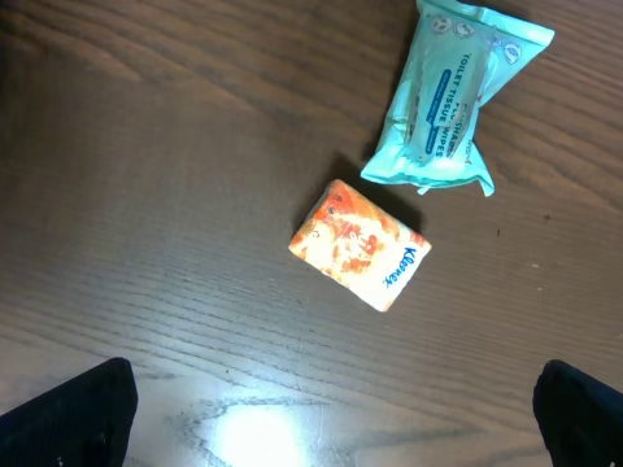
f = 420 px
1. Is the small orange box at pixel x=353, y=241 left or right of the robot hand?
Hmm, right.
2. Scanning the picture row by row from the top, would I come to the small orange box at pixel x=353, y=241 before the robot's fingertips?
Yes.
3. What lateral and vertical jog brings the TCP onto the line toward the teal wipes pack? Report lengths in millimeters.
Shift 82 mm right and 64 mm up.
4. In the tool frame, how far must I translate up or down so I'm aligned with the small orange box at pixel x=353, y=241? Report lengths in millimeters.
The gripper should go 44 mm down.
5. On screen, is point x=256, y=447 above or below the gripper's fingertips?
In the image, point x=256, y=447 is below the gripper's fingertips.
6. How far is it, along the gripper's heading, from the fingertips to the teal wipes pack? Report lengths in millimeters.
That'd be 195 mm.
